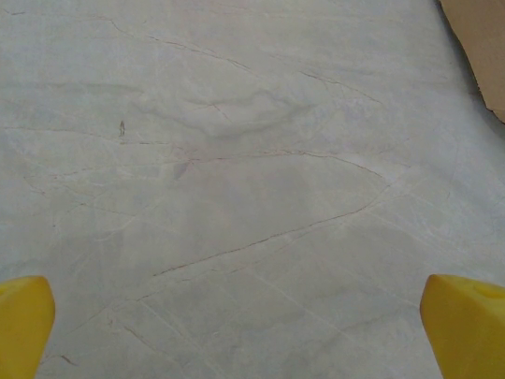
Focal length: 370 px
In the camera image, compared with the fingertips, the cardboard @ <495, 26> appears higher.
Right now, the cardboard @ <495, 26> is 0.290m from the gripper tips.
